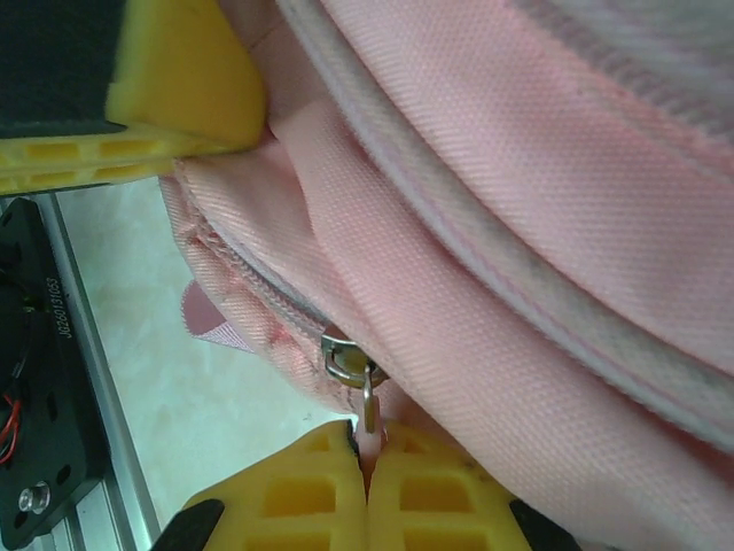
Guess how far the spot at column 492, row 331 is from the lens.
0.058 metres
Estimate depth: the spot at column 479, row 499.
0.064 metres
Give the depth of the spot at column 86, row 315 relative to the camera.
0.240 metres
Estimate the camera's range to the spot at column 353, row 367.
0.079 metres
